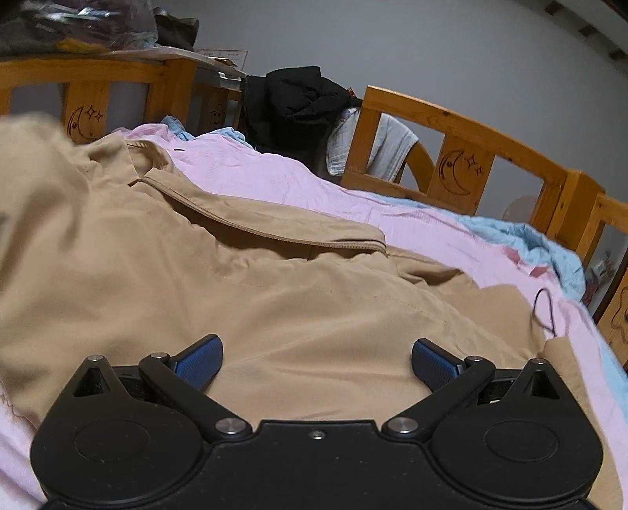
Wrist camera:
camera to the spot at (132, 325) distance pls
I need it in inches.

5.4 inches

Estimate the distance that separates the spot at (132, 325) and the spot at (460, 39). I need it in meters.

2.548 meters

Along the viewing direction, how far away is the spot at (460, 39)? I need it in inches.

59.6 inches

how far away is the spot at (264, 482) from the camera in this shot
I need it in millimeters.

40 millimeters

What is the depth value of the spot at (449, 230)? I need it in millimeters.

499 millimeters

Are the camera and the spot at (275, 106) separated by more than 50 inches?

No

